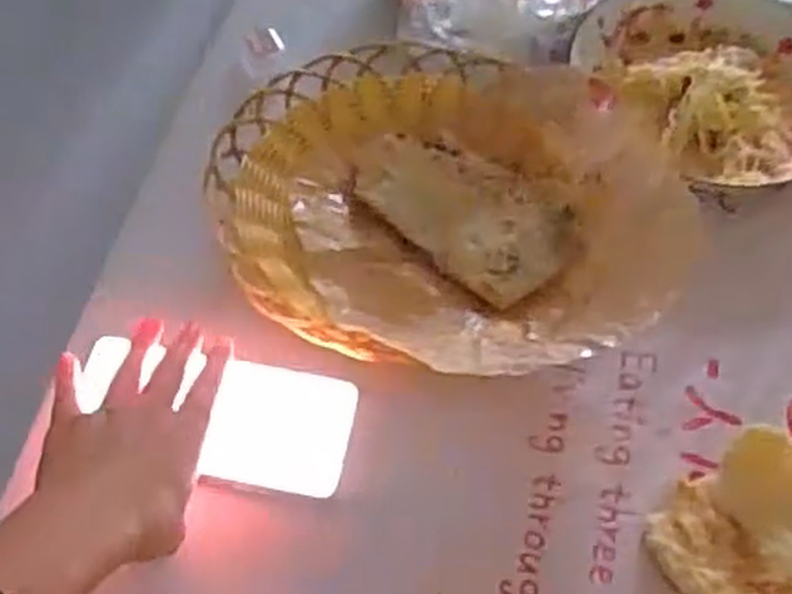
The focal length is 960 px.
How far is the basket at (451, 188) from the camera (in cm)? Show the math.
Opposite edges: (206, 173), (699, 249)
True size ~ 31.4 cm
Size in pixels = sqrt((699 - 206)**2 + (249 - 173)**2) = 499 px
Distance = focal length * true size / size in pixels = 960 * 31.4 / 499 = 60.4 cm
